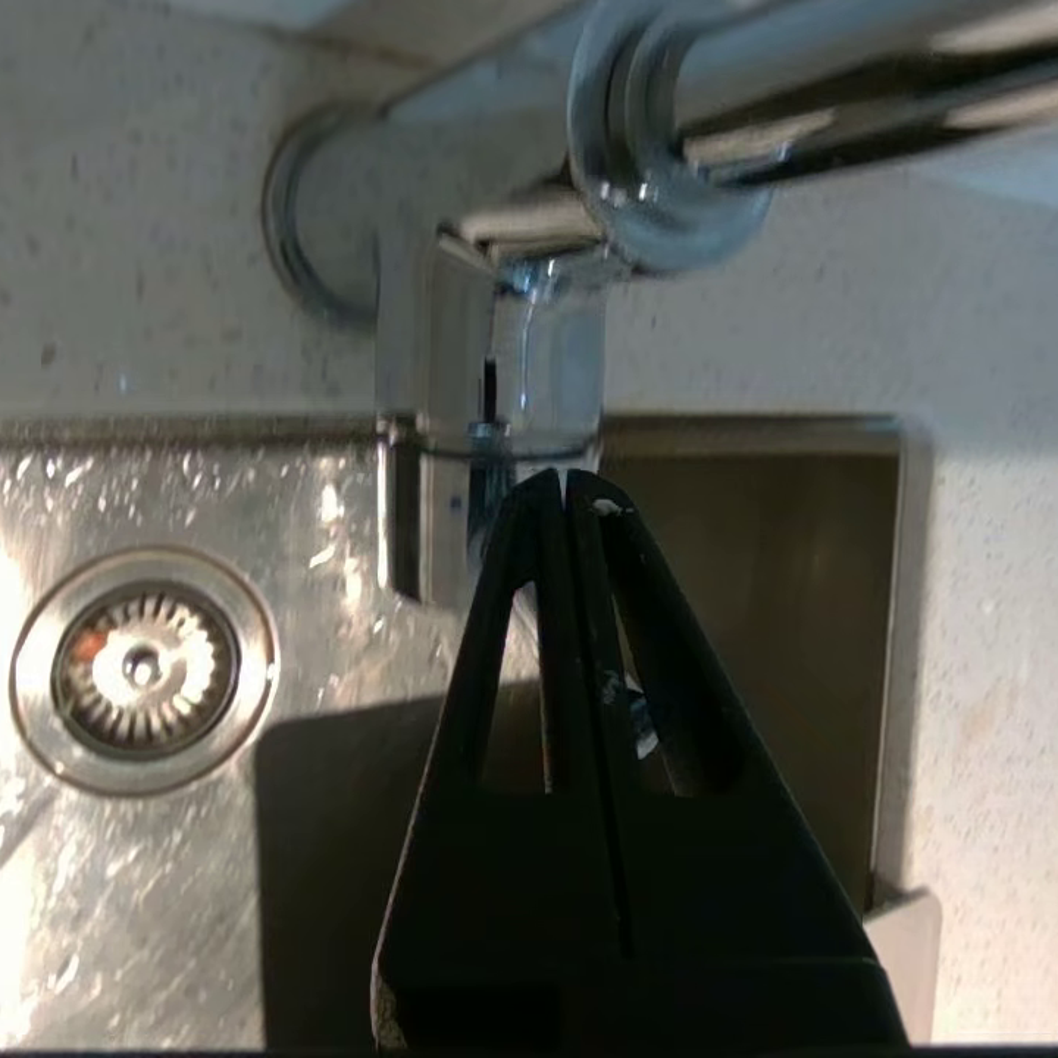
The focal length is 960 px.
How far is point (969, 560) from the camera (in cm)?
37.1
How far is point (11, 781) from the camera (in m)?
0.388
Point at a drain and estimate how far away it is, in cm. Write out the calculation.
Pixel: (143, 670)
Opposite edges: (13, 672), (274, 672)
Size in pixels = 274 − 13 = 261 px
Actual size ≈ 10.9 cm
Distance = focal length × actual size ÷ size in pixels = 960 × 10.9 ÷ 261 = 40.1 cm
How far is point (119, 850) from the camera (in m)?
0.418
